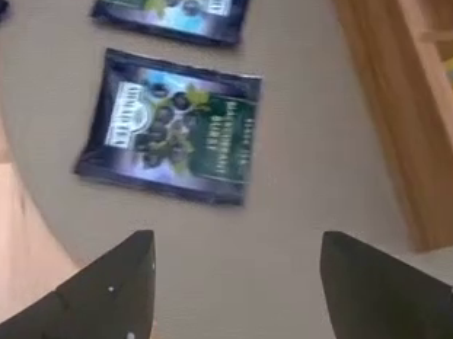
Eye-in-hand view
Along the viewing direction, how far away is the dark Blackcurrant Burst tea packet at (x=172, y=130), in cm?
21.7 centimeters.
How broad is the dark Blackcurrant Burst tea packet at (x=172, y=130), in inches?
2.9 inches.
